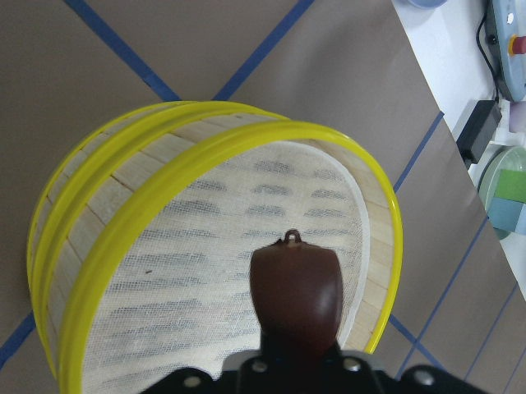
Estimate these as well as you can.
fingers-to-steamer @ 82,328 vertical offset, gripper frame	Up 0.003 m
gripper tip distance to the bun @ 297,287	0.035 m
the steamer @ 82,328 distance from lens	0.158 m
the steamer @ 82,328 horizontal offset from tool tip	Left 0.089 m
